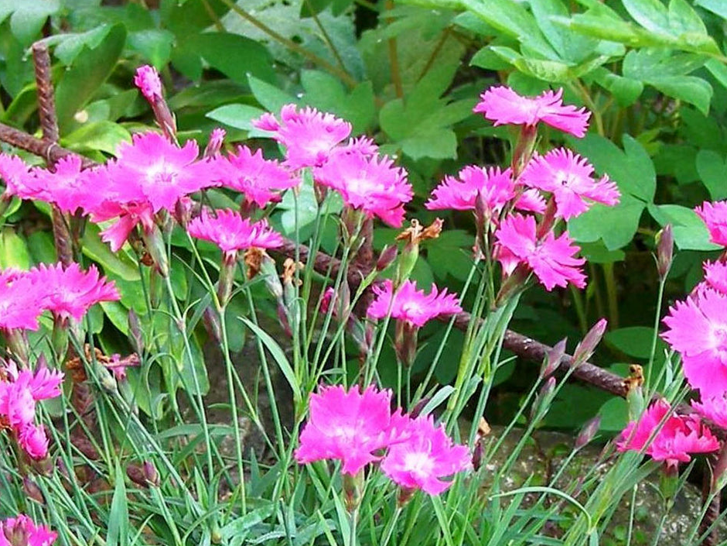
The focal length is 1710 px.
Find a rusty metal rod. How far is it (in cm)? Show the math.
Location: (53, 139)
Edges: (39, 41), (64, 266)
Size in the image = √((64 − 39)² + (266 − 41)²) = 226 px
Physical size ≈ 8.7 cm
Distance = focal length × physical size / size in the image = 1710 × 8.7 / 226 = 65.8 cm
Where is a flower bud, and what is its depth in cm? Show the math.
Location: (663, 252)
Edges: (662, 282), (666, 224)
Size in the image = √((666 − 662)² + (282 − 224)²) = 58 px
Physical size ≈ 1.7 cm
Distance = focal length × physical size / size in the image = 1710 × 1.7 / 58 = 50.1 cm
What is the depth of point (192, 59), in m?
0.81
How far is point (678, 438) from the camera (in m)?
0.49
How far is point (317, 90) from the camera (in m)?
0.71
